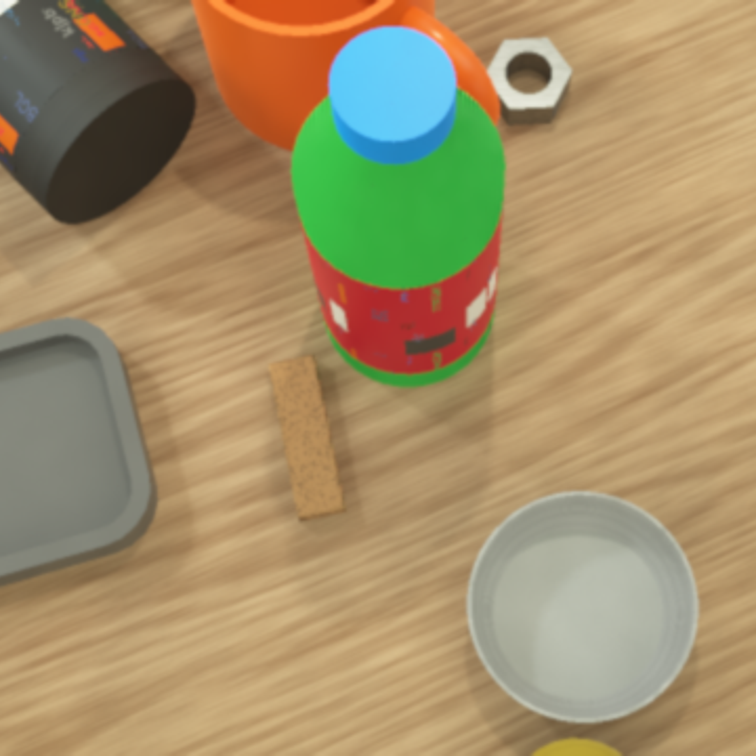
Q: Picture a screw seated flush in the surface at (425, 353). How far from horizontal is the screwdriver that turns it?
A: 0°
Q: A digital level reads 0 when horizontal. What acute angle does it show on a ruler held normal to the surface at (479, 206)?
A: 26°
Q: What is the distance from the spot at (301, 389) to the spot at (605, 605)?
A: 119 millimeters
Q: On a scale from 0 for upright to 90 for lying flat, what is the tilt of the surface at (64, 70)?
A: 89°
